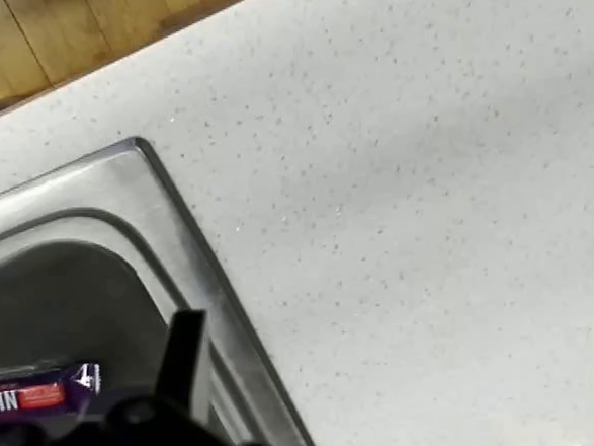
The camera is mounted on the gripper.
Q: From the camera's viewpoint, is pixel column 204, row 31 closer in than pixel column 547, row 192? True or false?
A: true
Q: From the camera's viewpoint, is pixel column 346, row 441 closer in than the steel sink located at column 166, row 228? True or false?
A: false
Q: Please tell me the depth of the off-white counter located at column 474, row 149 as seen from the camera.
A: 19.3in
Q: Distance from pixel column 346, row 441 to the steel sink located at column 166, row 228?
A: 8.3in
Q: Report the depth value at pixel column 172, row 278.
A: 18.6in
Q: How far away does pixel column 206, row 32 sit from the point where this was shot?
A: 17.1in
Q: Tell me the distance from the camera to pixel column 274, row 69.
A: 17.7in
Q: I want to know how far pixel column 383, row 56 is from the camera.
A: 18.1in
